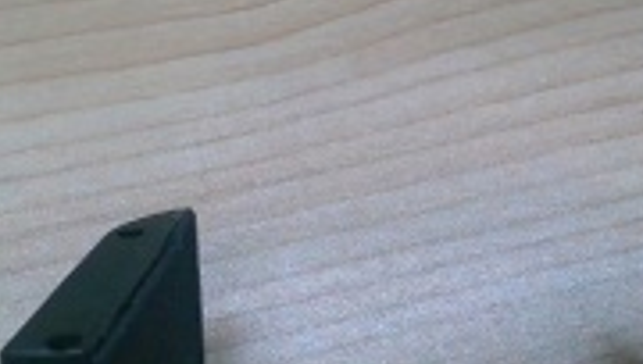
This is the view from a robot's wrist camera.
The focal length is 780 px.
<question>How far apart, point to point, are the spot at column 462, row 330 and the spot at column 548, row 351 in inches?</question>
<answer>0.5 inches.</answer>
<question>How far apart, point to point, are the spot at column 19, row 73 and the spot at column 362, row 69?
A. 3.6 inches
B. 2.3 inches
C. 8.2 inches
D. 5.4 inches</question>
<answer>B</answer>
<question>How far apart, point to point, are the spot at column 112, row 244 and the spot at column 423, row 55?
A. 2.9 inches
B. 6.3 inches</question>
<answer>A</answer>
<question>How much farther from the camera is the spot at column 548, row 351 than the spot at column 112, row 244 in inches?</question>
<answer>1.0 inches.</answer>
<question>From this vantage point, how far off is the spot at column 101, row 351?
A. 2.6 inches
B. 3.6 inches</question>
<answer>A</answer>
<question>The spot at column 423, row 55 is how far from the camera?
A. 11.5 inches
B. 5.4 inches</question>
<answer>B</answer>
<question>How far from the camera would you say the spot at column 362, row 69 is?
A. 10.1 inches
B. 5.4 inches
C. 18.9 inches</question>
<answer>B</answer>
